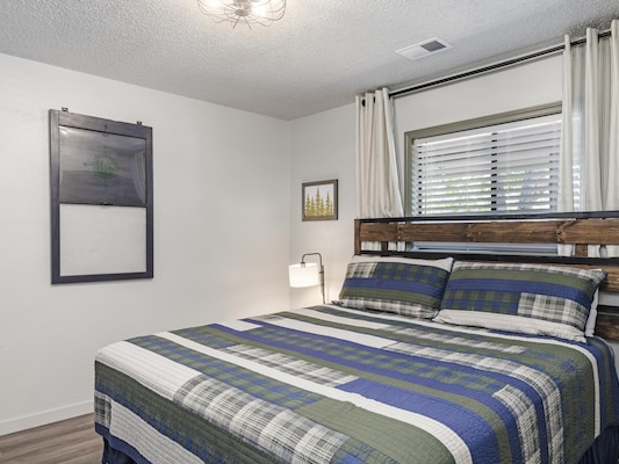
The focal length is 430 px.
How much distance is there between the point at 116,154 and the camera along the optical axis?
3.34 metres

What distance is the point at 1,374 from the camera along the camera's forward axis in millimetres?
2873

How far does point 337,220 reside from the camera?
4.06 meters

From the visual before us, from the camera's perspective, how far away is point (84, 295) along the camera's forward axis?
321 cm

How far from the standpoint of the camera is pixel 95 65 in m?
3.04

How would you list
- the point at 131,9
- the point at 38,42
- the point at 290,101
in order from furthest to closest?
the point at 290,101, the point at 38,42, the point at 131,9

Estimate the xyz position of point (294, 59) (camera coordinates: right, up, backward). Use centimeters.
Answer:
(-10, 116, -291)

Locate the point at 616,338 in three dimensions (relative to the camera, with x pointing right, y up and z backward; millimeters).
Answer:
(1695, -587, -2360)

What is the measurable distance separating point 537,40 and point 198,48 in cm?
209

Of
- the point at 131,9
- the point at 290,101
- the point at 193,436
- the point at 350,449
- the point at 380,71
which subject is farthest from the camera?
the point at 290,101

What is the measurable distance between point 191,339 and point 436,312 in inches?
58.4

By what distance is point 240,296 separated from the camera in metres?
4.12

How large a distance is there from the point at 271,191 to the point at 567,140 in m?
2.66

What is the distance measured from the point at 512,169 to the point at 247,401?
2.42m

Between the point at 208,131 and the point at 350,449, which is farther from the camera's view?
the point at 208,131

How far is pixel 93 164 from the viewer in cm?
323

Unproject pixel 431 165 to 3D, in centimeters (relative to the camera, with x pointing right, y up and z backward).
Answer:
(97, 53, -343)

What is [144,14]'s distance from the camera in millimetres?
2308

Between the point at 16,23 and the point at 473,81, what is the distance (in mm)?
2863

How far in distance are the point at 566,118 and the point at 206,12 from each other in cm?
212

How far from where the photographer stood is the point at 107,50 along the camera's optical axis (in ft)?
9.12

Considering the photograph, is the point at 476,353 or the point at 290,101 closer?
the point at 476,353

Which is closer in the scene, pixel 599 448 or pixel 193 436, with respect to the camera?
pixel 193 436
